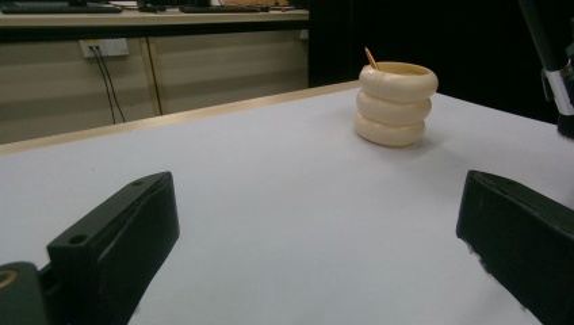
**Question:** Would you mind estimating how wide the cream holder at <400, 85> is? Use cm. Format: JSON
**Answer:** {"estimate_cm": 9.8}

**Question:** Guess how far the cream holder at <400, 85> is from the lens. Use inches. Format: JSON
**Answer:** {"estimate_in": 14.4}

